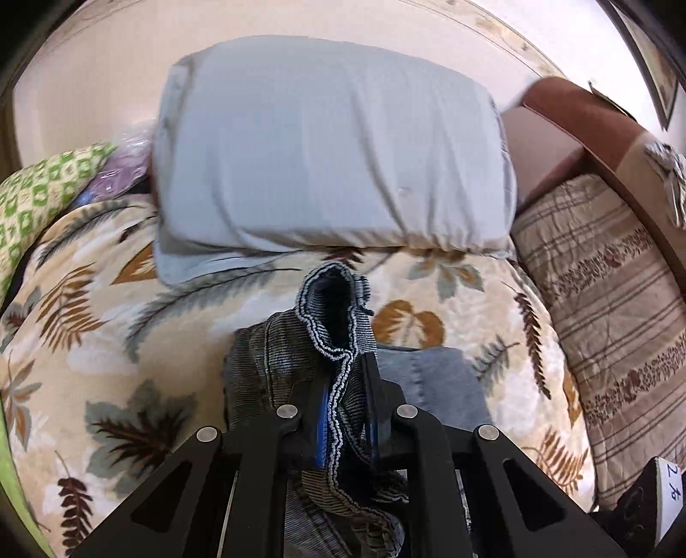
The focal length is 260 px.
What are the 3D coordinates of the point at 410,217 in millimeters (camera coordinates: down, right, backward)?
(-107, 90, -355)

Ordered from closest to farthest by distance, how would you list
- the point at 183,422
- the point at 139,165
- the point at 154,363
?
the point at 183,422
the point at 154,363
the point at 139,165

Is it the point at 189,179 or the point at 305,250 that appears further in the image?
the point at 305,250

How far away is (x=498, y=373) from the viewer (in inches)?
13.02

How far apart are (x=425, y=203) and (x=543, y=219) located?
369 millimetres

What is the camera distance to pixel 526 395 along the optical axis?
1.031 feet

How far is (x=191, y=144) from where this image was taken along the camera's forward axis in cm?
25.1

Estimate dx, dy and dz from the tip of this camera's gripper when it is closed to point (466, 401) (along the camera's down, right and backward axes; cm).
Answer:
(8.6, 13.4, -12.8)

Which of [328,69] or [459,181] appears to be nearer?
[328,69]

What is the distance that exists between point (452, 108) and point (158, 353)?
56.1 cm

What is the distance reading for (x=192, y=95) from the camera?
0.239 meters

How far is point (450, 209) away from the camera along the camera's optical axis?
371mm

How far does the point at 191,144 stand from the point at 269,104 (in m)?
0.112

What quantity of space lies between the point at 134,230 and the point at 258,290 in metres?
0.256

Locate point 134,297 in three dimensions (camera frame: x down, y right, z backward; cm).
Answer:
(0.5, -28.1, -26.8)

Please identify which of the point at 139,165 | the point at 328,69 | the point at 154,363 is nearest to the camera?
the point at 154,363

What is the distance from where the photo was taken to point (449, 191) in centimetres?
36.4

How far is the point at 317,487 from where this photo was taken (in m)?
0.080

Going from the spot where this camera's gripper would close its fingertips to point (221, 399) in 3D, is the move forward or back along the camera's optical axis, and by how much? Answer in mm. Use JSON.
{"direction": "forward", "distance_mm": 105}

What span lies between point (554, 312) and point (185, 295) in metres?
0.646

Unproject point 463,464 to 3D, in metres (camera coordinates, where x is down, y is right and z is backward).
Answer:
(0.052, 0.035, -0.062)

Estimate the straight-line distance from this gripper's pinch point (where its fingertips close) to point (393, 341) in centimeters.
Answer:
20.9

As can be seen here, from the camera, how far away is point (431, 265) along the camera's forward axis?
438 millimetres

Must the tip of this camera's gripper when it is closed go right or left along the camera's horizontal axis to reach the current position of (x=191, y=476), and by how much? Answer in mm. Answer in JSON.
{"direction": "left", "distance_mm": 39}

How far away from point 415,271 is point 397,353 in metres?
0.186

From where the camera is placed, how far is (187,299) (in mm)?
291

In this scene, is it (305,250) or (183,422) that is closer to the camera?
(183,422)
